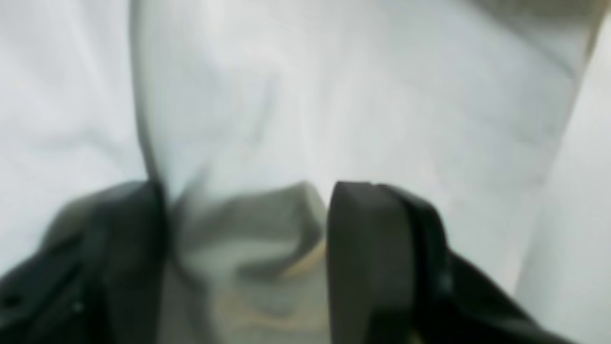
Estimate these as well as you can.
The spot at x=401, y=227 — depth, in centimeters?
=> ~8.6cm
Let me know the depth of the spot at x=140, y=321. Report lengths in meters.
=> ~0.094m
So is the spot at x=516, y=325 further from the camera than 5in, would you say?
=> no
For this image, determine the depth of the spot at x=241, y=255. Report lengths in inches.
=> ~4.3in
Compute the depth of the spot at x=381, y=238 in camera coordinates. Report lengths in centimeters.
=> ~8.5cm
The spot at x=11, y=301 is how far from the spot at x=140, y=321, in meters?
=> ~0.025m
